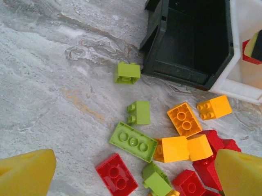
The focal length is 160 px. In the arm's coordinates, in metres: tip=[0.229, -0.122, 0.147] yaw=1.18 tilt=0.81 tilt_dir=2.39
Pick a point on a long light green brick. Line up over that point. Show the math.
Long light green brick: pixel (133, 142)
Where the gripper would land: (100, 152)
Gap right in the image ≈ 0.044 m
Gap up in the image ≈ 0.014 m
Image right, in the arm's axes = (cos(yaw), sin(yaw)) = (cos(1.18), sin(1.18)) = (0.381, 0.925)
Image up, in the arm's axes = (-sin(yaw), cos(yaw)) = (-0.925, 0.381)
Move = gap right × image right + gap up × image up = 0.044 × (0.381, 0.925) + 0.014 × (-0.925, 0.381) = (0.004, 0.046) m
Target = tip + move = (0.229, -0.122) + (0.004, 0.046) = (0.233, -0.076) m
Length of the move = √(0.004² + 0.046²) = 0.046 m
Lined up before the move (within 0.02 m)? 0.046 ≥ 0.02, so no
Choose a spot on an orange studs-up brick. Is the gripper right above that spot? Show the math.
Orange studs-up brick: pixel (184, 119)
Where the gripper would land: (100, 152)
Gap right in the image ≈ 0.116 m
Gap up in the image ≈ 0.047 m
Image right, in the arm's axes = (cos(yaw), sin(yaw)) = (cos(1.18), sin(1.18)) = (0.381, 0.925)
Image up, in the arm's axes = (-sin(yaw), cos(yaw)) = (-0.925, 0.381)
Move = gap right × image right + gap up × image up = 0.116 × (0.381, 0.925) + 0.047 × (-0.925, 0.381) = (0.001, 0.125) m
Target = tip + move = (0.229, -0.122) + (0.001, 0.125) = (0.230, 0.003) m
Length of the move = √(0.001² + 0.125²) = 0.125 m
Lined up (within 0.02 m)? 0.125 ≥ 0.02, so no
